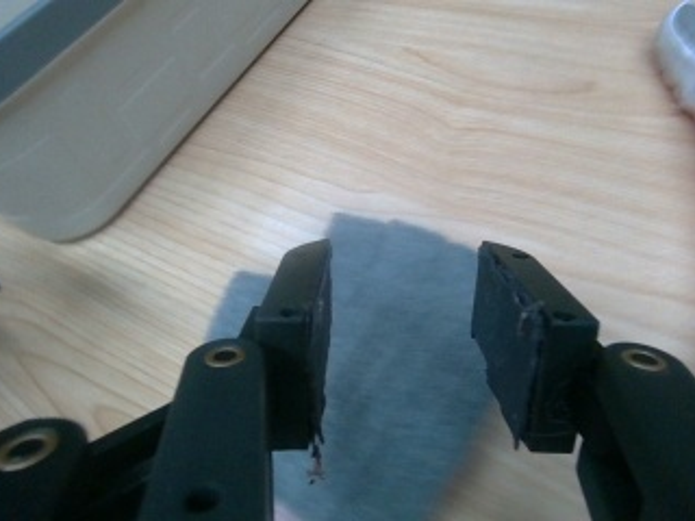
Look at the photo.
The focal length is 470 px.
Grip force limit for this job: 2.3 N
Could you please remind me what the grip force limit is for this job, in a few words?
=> 2.3 N
Which is farther out, the point @ x=398, y=359 or pixel x=381, y=174?
=> pixel x=381, y=174
Figure out whether pixel x=305, y=285 or the grey tub @ x=61, y=120 is nearer the camera.
=> pixel x=305, y=285
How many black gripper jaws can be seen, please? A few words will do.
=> Two jaws
Estimate how far from the lens pixel x=329, y=424 is. Use centimetres. No need to be exact. Write numbers in words.
=> fifteen centimetres
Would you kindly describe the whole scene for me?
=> A black gripper with its jaws open is held over a blue-grey cloth on a light wood-grain surface. Part of a grey plastic container is at the upper left, and a pale, shiny object is cut off at the upper right edge.
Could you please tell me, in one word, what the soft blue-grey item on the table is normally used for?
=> Wiping
